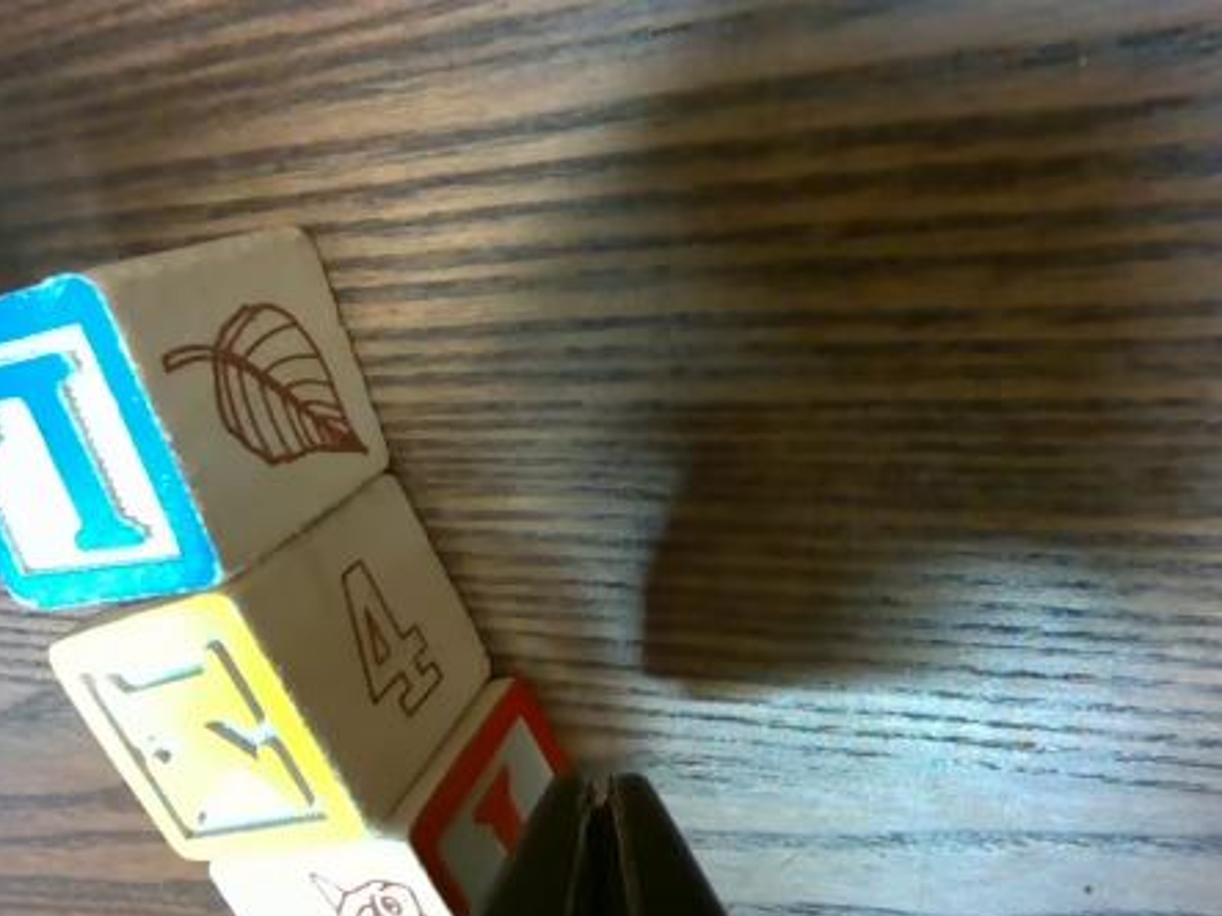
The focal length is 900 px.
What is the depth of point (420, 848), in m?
0.091
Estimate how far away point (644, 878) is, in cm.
6.9
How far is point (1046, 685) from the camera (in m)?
0.093
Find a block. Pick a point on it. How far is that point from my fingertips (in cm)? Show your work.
Where the fingertips would meet: at (594, 822), depth ≈ 9.5 cm
Block: at (142, 404), depth ≈ 7.8 cm
Forward = object depth − fingertip depth = 7.8 − 9.5 = -1.7 cm
Right of the fingertips ≈ -4.0 cm
Down from the fingertips ≈ -4.3 cm
Straight-line distance = √(forward² + right² + down²) = √((-1.7)² + (-4.0)² + (-4.3)²) = 6.1 cm
